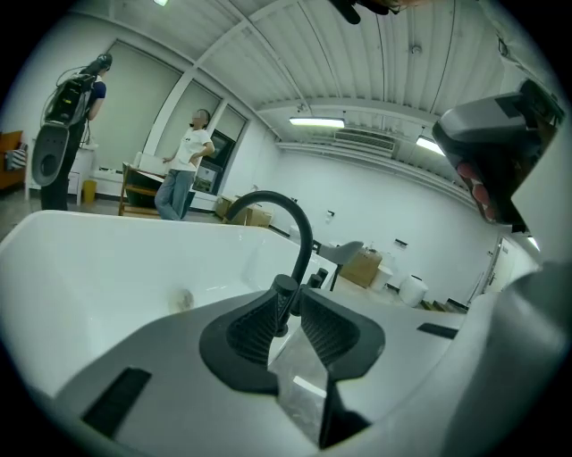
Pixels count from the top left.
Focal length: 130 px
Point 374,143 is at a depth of 213.6 cm.
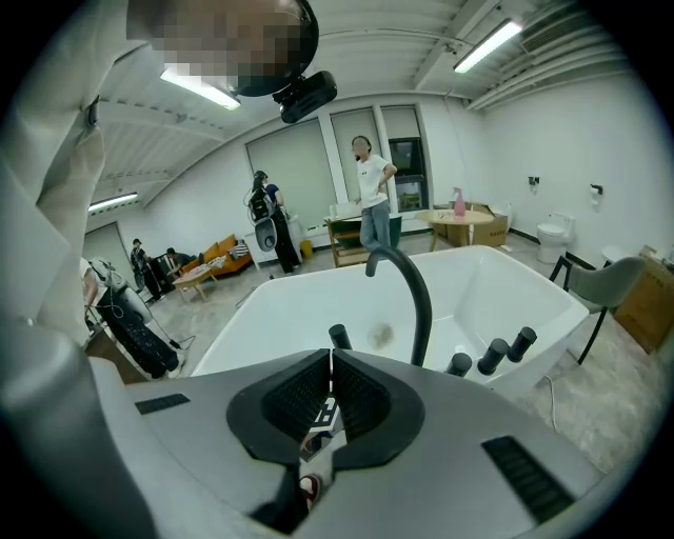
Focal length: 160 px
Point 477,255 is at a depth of 77.5 cm.
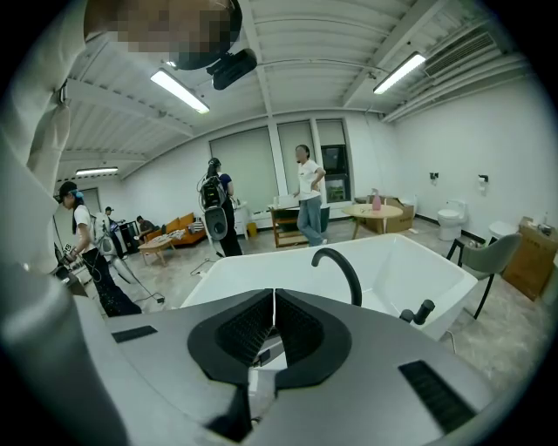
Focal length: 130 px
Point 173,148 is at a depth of 271.8 cm.
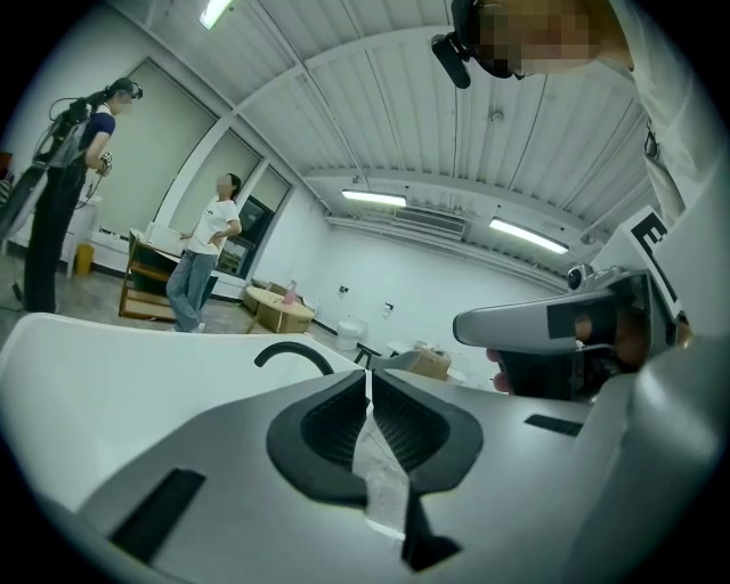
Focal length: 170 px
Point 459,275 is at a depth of 313.2 cm.
